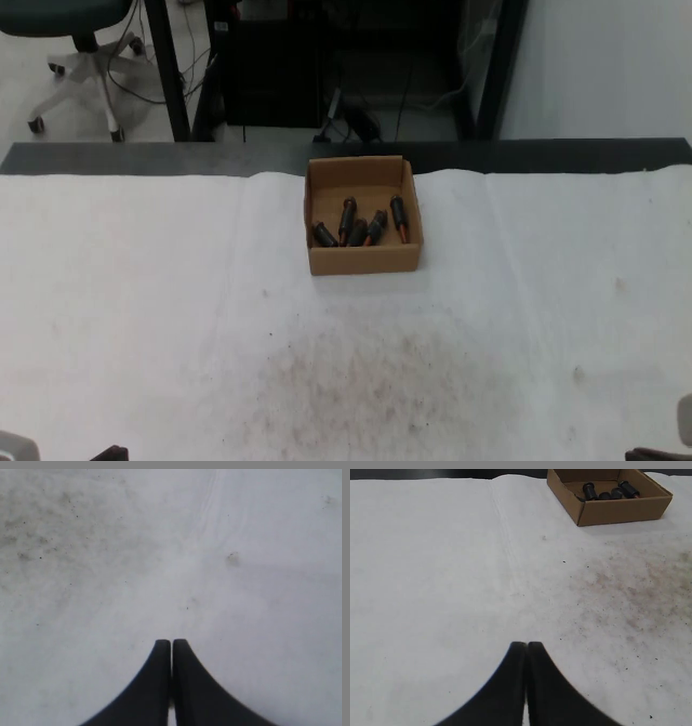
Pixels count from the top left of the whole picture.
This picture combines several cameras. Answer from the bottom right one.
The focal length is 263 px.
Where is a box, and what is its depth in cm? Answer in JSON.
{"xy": [617, 514], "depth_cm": 40.5}
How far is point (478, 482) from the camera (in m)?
0.47
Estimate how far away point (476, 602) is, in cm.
27.9
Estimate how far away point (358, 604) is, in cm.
26.4
